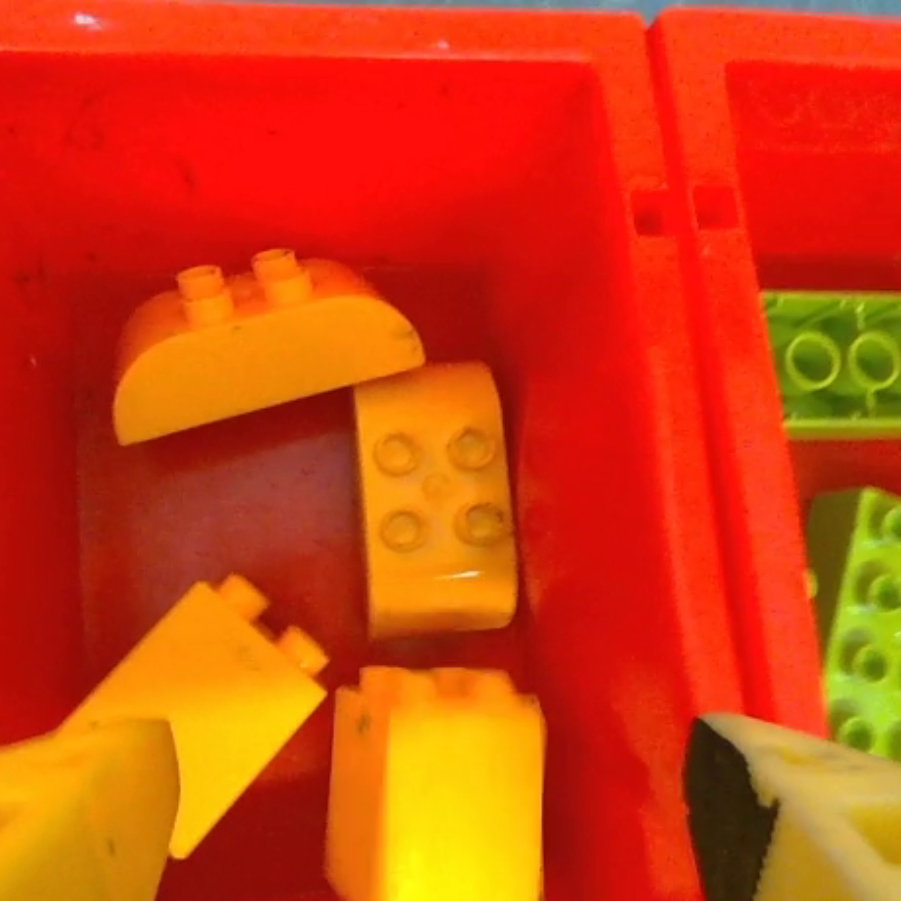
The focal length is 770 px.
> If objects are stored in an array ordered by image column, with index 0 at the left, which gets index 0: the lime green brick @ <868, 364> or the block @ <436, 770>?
The block.
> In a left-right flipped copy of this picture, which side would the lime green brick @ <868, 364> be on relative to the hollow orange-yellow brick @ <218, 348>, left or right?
Left.
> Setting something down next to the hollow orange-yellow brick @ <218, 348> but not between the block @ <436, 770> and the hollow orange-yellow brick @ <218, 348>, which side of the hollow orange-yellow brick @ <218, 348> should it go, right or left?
Left.
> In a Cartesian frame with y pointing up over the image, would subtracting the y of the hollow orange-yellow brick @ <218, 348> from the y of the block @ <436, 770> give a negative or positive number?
Negative.
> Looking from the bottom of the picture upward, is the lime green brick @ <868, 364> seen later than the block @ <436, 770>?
Yes.
